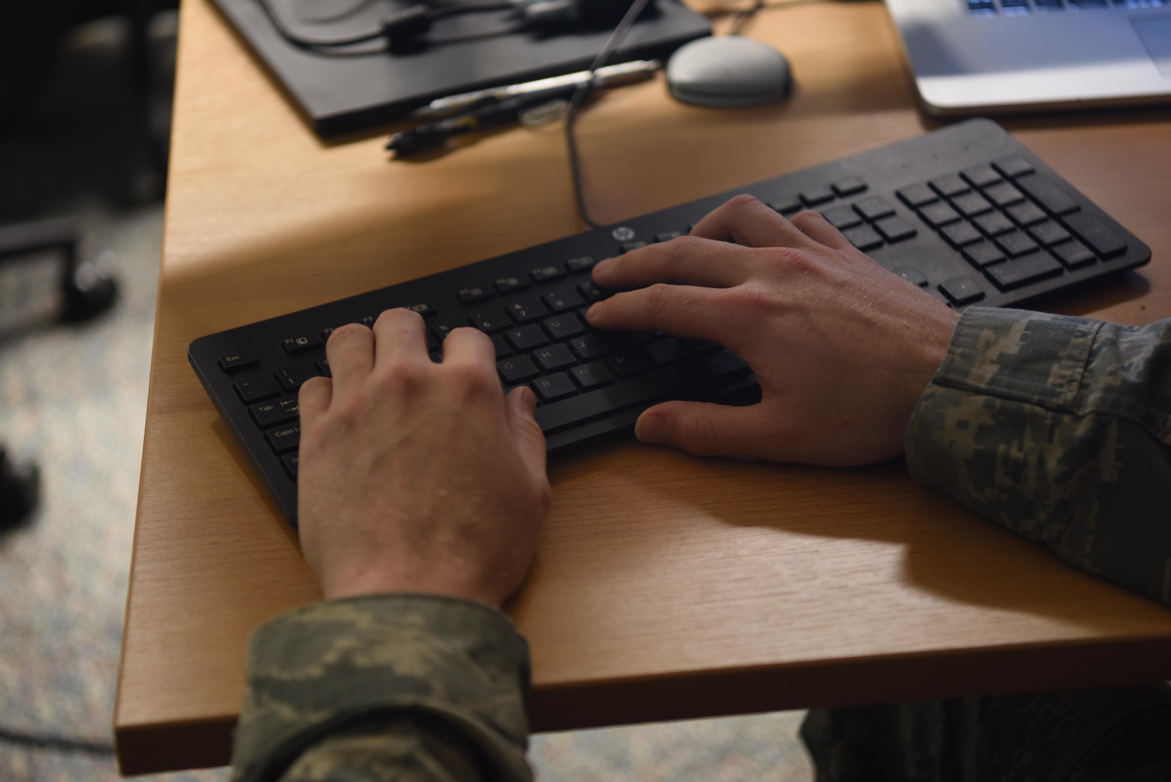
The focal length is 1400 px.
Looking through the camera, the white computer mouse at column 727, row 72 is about 89.9 cm away.
